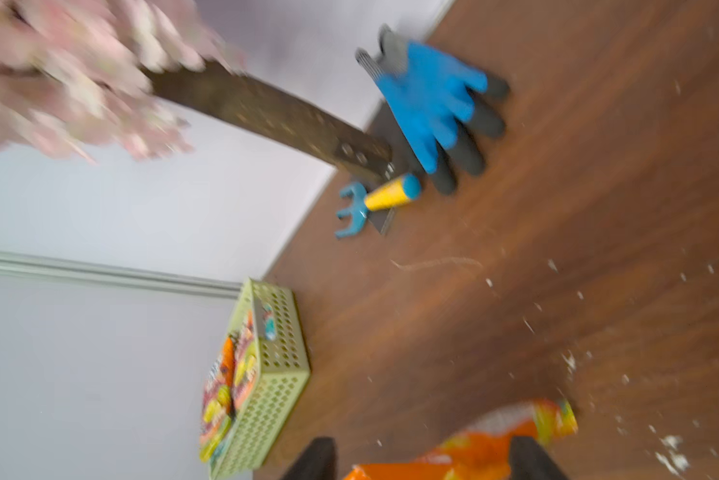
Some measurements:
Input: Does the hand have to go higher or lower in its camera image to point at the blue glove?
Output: Up
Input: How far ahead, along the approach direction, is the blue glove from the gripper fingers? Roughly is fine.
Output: Approximately 0.33 m
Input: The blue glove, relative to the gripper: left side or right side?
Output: Right
